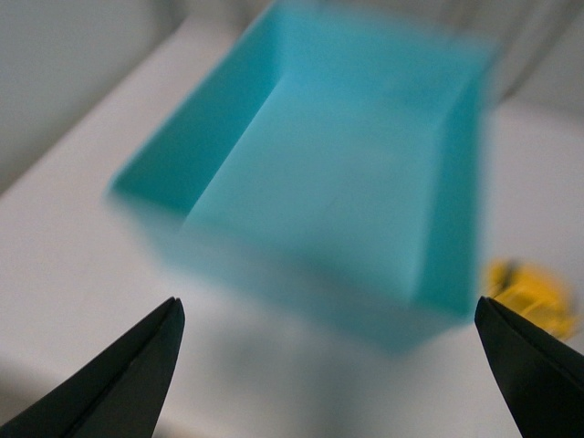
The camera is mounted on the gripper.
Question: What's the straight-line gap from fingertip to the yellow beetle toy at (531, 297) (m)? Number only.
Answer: 0.261

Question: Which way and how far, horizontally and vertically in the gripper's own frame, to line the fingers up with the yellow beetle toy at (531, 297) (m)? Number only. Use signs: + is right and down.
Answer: 0.181, 0.123

